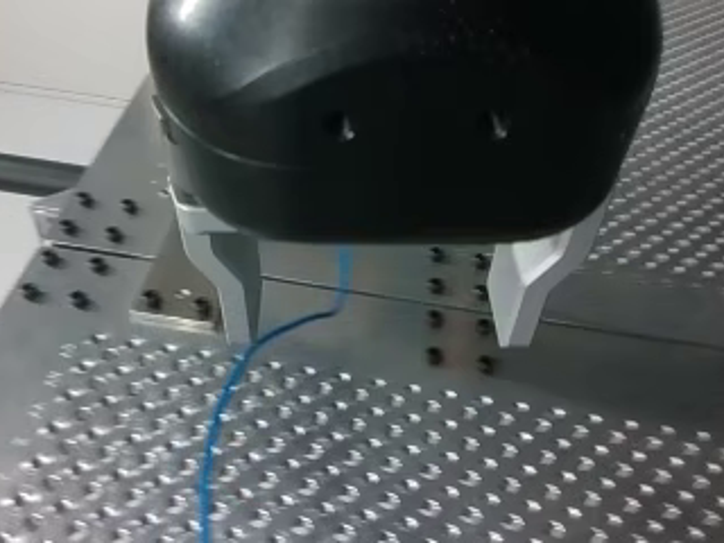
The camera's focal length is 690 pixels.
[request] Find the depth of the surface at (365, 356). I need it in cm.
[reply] It's 39.8 cm away.
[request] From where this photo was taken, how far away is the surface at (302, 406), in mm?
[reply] It's roughly 367 mm from the lens.
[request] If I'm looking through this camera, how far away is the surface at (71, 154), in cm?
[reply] Somewhere near 157.4 cm.
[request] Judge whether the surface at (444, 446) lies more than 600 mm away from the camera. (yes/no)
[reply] no
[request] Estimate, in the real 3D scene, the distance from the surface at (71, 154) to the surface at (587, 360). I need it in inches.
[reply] The distance is about 57.0 in.
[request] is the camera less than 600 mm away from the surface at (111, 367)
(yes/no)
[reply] yes
